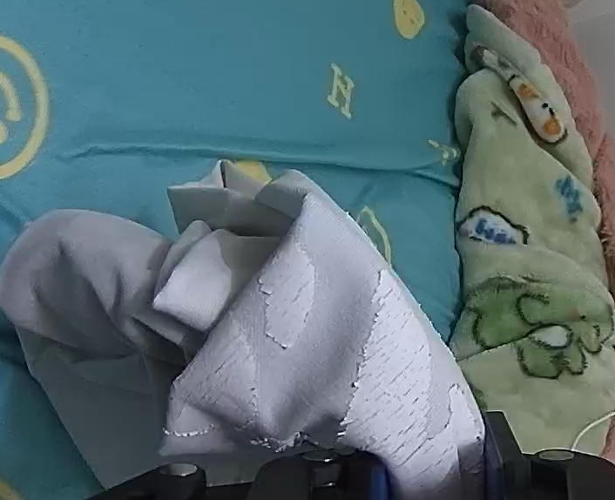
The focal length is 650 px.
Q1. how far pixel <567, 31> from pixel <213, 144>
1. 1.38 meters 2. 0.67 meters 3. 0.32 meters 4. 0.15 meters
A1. 2.

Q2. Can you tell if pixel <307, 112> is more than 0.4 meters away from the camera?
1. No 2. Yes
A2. 2.

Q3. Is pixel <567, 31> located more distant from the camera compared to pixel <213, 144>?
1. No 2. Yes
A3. 2.

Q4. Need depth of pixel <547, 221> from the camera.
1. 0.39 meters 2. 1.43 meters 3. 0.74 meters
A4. 3.

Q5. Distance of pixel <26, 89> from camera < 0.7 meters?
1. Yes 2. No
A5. 1.

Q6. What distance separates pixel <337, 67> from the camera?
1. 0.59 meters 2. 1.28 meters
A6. 1.

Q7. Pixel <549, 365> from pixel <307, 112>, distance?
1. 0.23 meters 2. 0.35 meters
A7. 2.

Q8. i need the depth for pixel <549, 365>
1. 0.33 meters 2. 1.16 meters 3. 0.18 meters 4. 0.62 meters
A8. 4.

